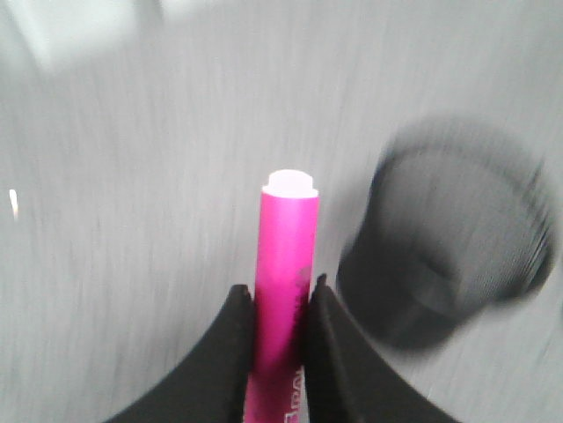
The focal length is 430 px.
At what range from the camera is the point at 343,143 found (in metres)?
0.33

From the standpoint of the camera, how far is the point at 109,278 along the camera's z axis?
263mm

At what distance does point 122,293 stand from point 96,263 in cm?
2.6

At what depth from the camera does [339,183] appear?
0.31 meters

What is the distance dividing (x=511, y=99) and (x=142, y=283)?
329 mm

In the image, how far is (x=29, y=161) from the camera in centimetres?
29.7

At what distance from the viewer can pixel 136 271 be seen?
0.27 m

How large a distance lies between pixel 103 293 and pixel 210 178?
0.330 ft

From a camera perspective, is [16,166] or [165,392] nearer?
[165,392]

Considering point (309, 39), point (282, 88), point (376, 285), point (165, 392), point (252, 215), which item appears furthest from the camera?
point (309, 39)

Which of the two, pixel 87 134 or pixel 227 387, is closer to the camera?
pixel 227 387

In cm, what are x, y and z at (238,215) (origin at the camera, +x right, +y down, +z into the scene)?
(-2.9, 1.5, 29.3)

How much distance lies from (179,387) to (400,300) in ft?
0.57

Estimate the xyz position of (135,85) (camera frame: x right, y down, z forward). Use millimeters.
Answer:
(-113, -84, 338)

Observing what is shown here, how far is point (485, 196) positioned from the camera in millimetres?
210

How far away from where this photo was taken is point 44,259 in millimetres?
265

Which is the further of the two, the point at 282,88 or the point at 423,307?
the point at 282,88

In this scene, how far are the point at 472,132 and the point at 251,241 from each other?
204 millimetres

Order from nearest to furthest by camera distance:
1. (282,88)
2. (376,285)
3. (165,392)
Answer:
(165,392), (376,285), (282,88)

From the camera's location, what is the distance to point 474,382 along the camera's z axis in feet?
0.83

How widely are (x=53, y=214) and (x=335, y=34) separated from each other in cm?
27.0

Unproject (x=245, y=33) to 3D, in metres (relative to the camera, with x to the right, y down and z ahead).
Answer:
(-0.031, -0.138, 0.377)

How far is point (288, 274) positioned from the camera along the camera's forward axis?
0.332 ft
